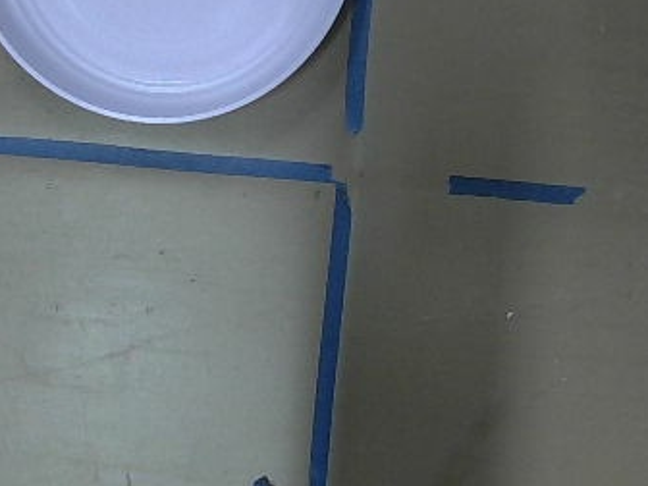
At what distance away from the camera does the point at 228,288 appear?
0.491 m

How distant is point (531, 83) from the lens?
481mm

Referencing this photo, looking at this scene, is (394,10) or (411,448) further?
(411,448)

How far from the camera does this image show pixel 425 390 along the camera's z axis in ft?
1.646

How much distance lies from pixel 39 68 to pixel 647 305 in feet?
1.153

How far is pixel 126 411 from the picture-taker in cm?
49.9

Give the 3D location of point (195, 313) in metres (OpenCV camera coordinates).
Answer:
(-0.071, 0.039, 0.492)

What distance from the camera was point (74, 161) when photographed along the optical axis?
0.480 m

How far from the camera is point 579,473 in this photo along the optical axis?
0.511 m

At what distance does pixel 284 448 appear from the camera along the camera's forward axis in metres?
0.504

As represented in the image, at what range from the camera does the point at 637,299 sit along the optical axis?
498 mm

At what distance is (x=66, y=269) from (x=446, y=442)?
9.13 inches

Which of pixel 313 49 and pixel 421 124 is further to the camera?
pixel 421 124

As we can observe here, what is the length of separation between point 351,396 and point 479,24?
0.215 meters

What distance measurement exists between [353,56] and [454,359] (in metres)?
0.176

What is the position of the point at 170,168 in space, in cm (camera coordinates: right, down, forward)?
(-8.3, -4.0, 48.2)

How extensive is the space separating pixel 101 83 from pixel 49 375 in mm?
163

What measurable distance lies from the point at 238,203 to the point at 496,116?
14.8cm

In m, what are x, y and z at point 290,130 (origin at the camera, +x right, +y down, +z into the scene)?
(-0.018, -0.061, 0.481)

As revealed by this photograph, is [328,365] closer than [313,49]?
No

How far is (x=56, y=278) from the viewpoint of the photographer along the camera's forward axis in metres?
0.488
